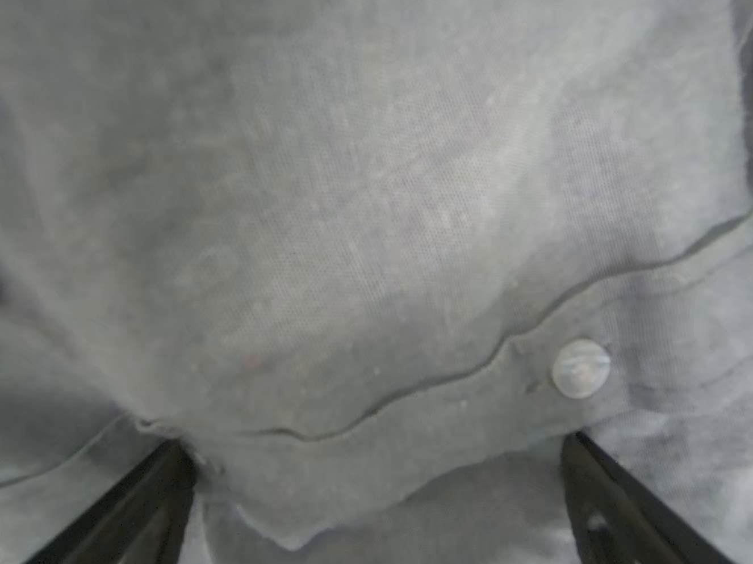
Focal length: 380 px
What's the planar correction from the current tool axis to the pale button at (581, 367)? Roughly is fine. right 42 mm; up 31 mm
